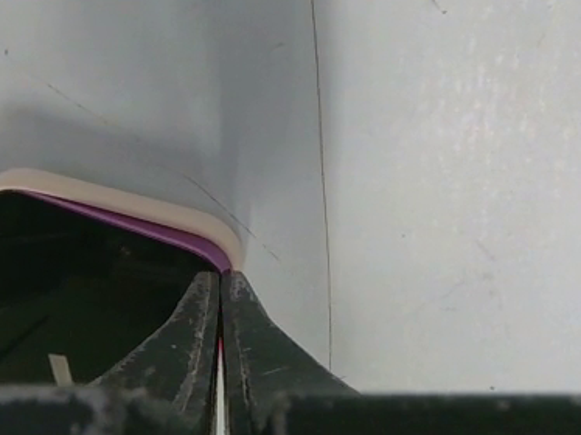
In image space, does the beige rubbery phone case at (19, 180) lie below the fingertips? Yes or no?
No
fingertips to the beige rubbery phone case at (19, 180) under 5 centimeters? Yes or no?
No
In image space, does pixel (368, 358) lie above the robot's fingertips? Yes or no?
No
